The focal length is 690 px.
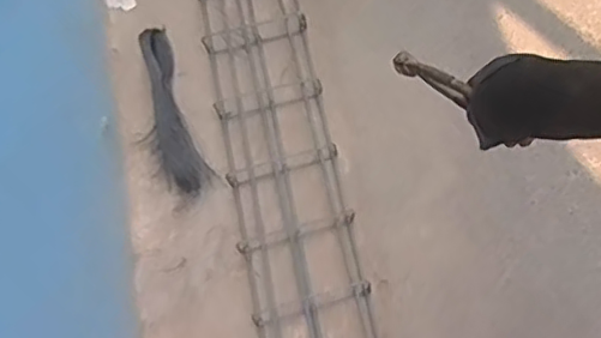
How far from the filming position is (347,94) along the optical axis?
1568mm

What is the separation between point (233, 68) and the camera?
163.7cm

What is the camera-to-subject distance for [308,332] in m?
1.44

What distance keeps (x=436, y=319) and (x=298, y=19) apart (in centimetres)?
73.7

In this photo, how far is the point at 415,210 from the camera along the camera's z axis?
1.48 m

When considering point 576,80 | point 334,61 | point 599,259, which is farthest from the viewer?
point 334,61

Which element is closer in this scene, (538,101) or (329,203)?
(538,101)

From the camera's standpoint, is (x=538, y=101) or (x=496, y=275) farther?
(x=496, y=275)

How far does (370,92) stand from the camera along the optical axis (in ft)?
5.14

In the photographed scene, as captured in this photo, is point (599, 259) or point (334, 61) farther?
point (334, 61)

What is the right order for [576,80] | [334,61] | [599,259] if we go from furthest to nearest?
[334,61] → [599,259] → [576,80]

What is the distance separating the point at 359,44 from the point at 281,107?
0.24 m

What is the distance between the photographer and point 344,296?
56.53 inches

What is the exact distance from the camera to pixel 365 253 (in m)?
1.46

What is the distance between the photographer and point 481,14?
1602 millimetres

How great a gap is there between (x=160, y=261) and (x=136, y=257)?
2.02 inches

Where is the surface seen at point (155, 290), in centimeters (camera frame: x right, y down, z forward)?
(-27.4, 23.7, 148.6)

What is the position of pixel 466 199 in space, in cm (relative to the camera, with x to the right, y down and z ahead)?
(36.1, 6.8, 147.5)

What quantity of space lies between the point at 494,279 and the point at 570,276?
16.0 cm

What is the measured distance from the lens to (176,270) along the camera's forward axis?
1.50 m

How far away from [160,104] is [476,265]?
0.77 m

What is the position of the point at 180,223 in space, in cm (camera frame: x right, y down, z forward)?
(-23.5, 10.9, 152.5)

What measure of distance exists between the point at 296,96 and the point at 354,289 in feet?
1.47
